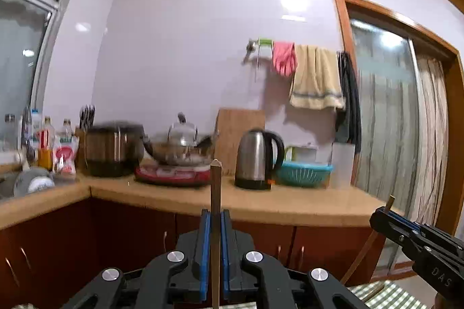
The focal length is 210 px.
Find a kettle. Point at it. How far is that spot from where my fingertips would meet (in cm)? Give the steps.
Where the fingertips would meet: at (215, 219), depth: about 13.1 cm
Kettle: at (253, 173), depth: about 76.5 cm
Forward = object depth - fingertip depth = 76.5 - 13.1 = 63.4 cm
Right of the fingertips: about 14.1 cm
Down from the fingertips: about -0.4 cm
Total distance = sqrt(forward^2 + right^2 + down^2) = sqrt(63.4^2 + 14.1^2 + (-0.4)^2) = 65.0 cm
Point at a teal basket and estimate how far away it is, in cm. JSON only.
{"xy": [293, 174], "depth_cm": 83.5}
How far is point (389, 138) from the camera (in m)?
1.17
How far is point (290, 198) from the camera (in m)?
0.68
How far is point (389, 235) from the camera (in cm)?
12.4
